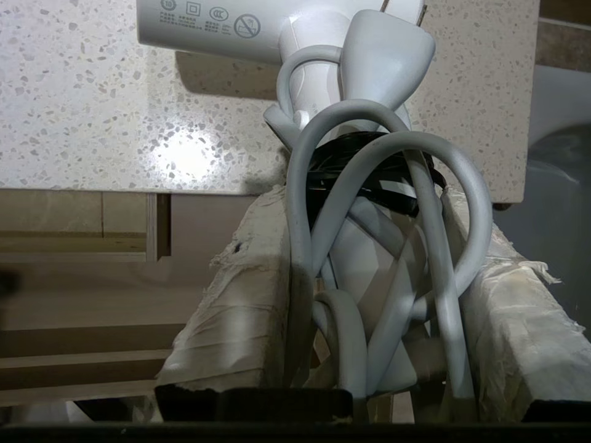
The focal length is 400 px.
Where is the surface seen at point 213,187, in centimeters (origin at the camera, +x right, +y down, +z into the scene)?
(-6.0, -2.5, 30.1)

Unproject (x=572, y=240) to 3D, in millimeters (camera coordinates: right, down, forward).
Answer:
(707, 48, 934)

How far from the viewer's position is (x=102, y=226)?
79.7 centimetres

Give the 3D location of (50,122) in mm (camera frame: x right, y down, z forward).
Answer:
(-164, -66, 280)

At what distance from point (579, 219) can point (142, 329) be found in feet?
3.439

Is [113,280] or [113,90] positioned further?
[113,280]

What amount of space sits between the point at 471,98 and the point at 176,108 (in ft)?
0.776

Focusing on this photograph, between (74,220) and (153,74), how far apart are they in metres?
0.601

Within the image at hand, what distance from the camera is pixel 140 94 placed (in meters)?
0.287

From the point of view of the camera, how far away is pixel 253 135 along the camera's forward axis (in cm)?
30.1

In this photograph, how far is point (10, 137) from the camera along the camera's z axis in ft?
0.910

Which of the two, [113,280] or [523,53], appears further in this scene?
[113,280]

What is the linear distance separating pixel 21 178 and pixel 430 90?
30.6 cm

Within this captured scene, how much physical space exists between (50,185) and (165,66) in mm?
112

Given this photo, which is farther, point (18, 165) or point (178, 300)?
point (178, 300)

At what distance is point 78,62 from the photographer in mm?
279

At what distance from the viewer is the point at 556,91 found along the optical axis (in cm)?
53.8

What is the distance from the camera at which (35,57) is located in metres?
0.275

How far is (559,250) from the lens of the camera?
93.4cm

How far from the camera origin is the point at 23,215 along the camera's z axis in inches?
30.42

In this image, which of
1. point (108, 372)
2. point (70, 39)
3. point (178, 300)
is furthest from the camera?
point (178, 300)

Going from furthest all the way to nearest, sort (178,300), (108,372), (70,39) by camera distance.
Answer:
(178,300), (108,372), (70,39)

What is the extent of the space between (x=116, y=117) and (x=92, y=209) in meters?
0.571
